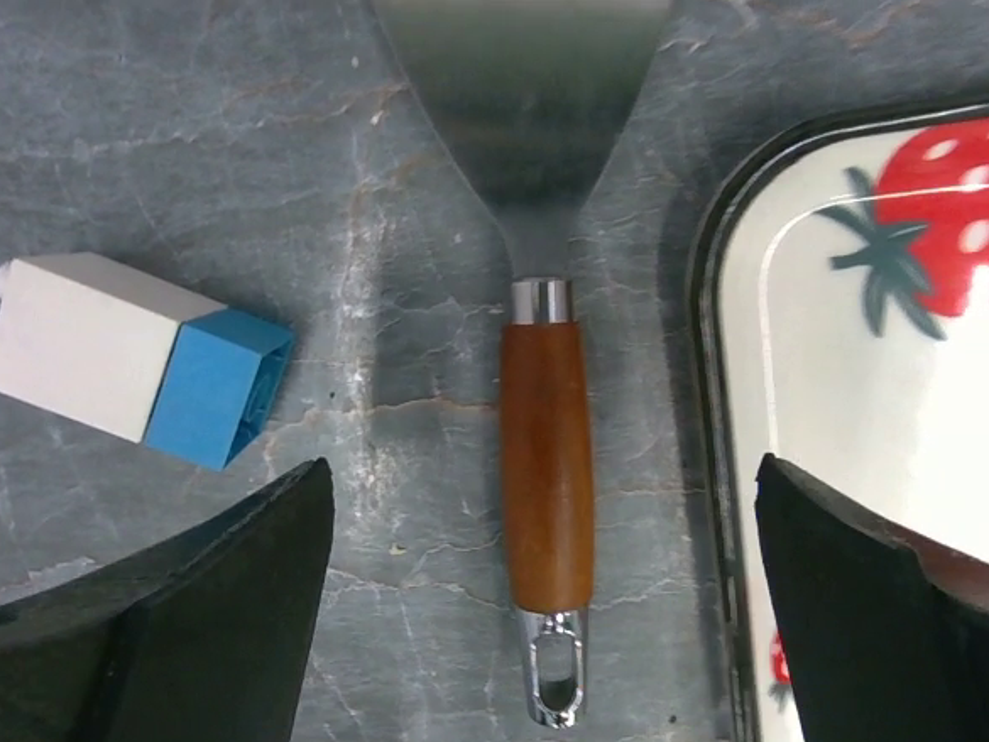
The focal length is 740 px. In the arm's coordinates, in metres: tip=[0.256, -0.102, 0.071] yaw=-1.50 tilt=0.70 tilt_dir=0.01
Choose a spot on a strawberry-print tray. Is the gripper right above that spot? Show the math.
Strawberry-print tray: at (981, 261)
Where the gripper would land: (541, 434)
Gap right in the image ≈ 0.126 m
Gap up in the image ≈ 0.043 m
Image right, in the arm's axes = (cos(yaw), sin(yaw)) = (cos(-1.50), sin(-1.50)) = (0.071, -0.997)
Image up, in the arm's axes = (-sin(yaw), cos(yaw)) = (0.997, 0.071)
Move = gap right × image right + gap up × image up = 0.126 × (0.071, -0.997) + 0.043 × (0.997, 0.071) = (0.052, -0.123) m
Goal = tip + move = (0.256, -0.102) + (0.052, -0.123) = (0.308, -0.225) m
Length of the move = √(0.052² + (-0.123)²) = 0.134 m
Lined up (within 0.02 m)? 0.134 ≥ 0.02, so no
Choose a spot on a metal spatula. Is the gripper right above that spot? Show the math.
Metal spatula: at (523, 53)
Where the gripper would land: (541, 434)
Gap right in the image ≈ -0.003 m
Gap up in the image ≈ 0.096 m
Image right, in the arm's axes = (cos(yaw), sin(yaw)) = (cos(-1.50), sin(-1.50)) = (0.071, -0.997)
Image up, in the arm's axes = (-sin(yaw), cos(yaw)) = (0.997, 0.071)
Move = gap right × image right + gap up × image up = -0.003 × (0.071, -0.997) + 0.096 × (0.997, 0.071) = (0.095, 0.010) m
Goal = tip + move = (0.256, -0.102) + (0.095, 0.010) = (0.351, -0.092) m
Length of the move = √(0.095² + 0.010²) = 0.096 m
Lined up (within 0.02 m)? 0.096 ≥ 0.02, so no
